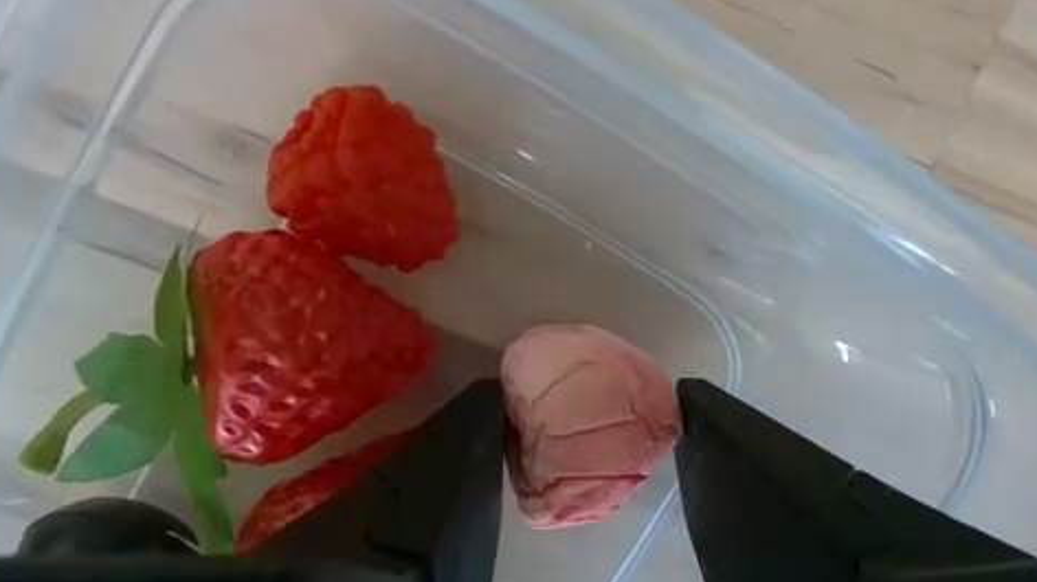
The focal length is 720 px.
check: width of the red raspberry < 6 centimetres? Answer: yes
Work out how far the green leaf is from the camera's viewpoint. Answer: 11.7 centimetres
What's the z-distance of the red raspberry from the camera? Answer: 9.9 centimetres
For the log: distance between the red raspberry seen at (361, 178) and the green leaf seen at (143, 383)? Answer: 5.4 centimetres
